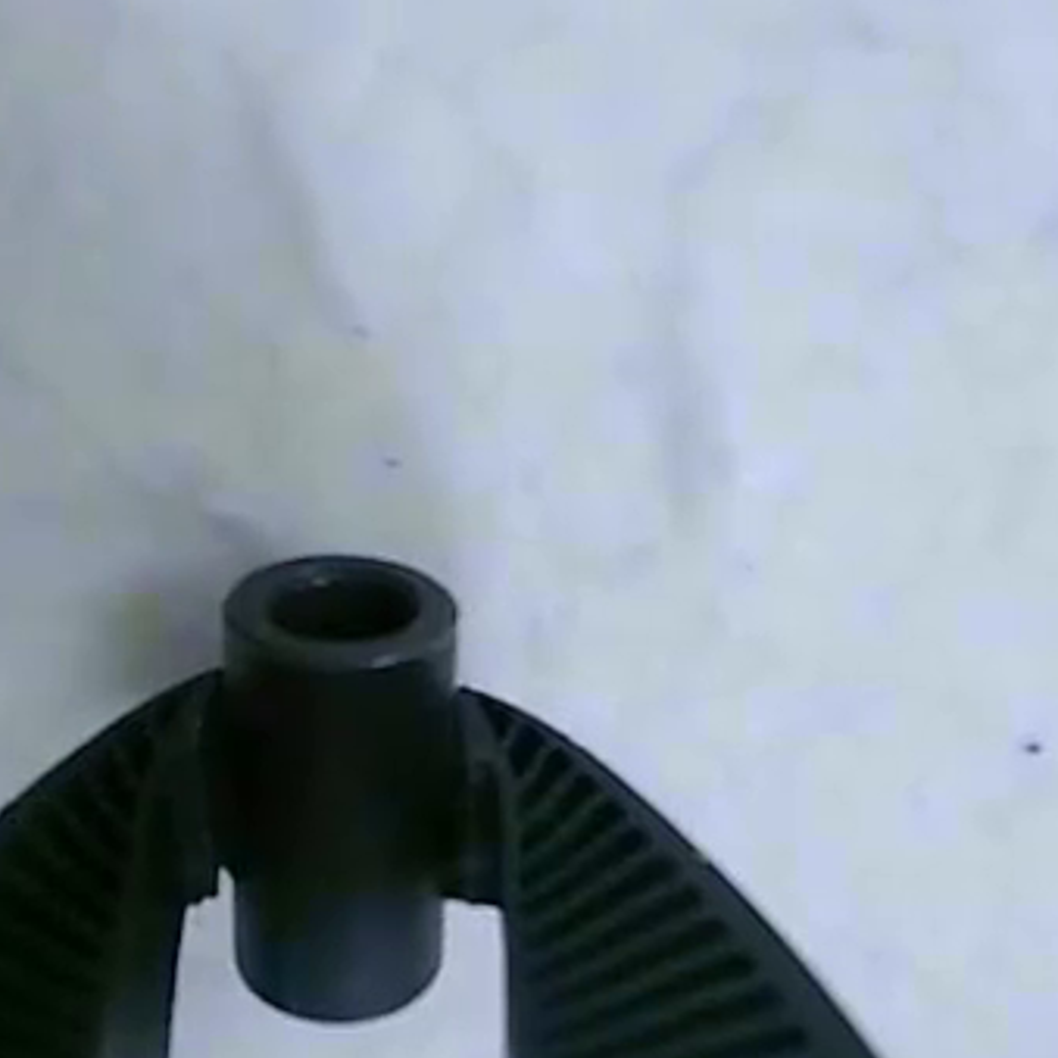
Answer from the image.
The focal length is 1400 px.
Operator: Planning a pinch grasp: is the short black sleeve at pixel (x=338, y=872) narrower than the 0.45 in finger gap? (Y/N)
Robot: N
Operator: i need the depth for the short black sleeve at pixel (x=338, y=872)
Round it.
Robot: 12 cm
